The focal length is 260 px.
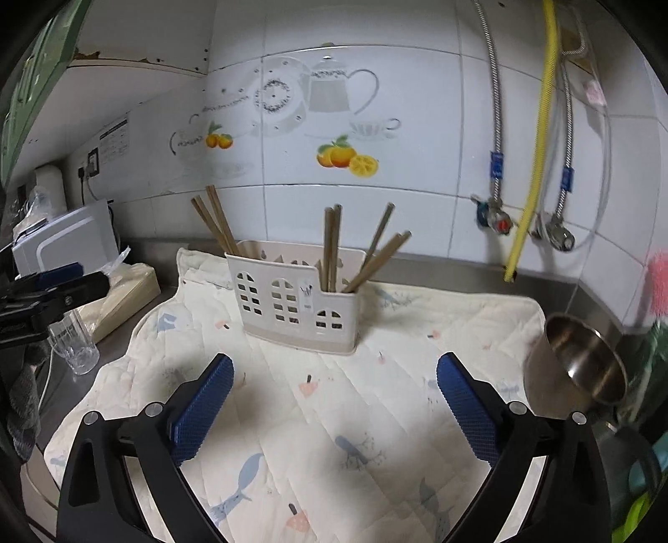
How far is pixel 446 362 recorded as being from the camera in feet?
0.333

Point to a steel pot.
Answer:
(580, 364)

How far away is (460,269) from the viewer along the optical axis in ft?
1.297

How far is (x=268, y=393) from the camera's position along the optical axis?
306 millimetres

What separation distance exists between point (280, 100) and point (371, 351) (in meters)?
0.438

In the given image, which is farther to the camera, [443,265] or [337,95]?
[443,265]

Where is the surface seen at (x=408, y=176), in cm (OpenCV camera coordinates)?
(11.8, -17.0, 36.8)

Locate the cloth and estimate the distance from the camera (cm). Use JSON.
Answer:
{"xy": [334, 439], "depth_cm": 25.1}

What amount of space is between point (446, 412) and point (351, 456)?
0.132 meters

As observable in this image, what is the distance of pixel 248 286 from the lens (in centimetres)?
35.8

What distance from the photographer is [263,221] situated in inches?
18.04

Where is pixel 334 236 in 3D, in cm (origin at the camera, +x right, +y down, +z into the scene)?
(0.1, -4.5, 24.0)

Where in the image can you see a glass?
[75, 343]

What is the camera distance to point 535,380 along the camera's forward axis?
0.826ft

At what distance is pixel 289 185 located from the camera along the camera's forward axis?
0.416 metres

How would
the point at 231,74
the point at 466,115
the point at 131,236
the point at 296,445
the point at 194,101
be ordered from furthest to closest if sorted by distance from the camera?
the point at 131,236 > the point at 194,101 > the point at 231,74 > the point at 466,115 > the point at 296,445

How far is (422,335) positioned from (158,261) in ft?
2.023

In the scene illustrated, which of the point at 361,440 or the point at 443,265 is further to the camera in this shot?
the point at 443,265

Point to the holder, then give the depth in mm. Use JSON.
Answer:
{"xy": [292, 301], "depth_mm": 343}

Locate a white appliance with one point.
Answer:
(67, 242)

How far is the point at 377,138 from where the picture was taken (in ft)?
1.144

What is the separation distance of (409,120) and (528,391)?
0.440 meters
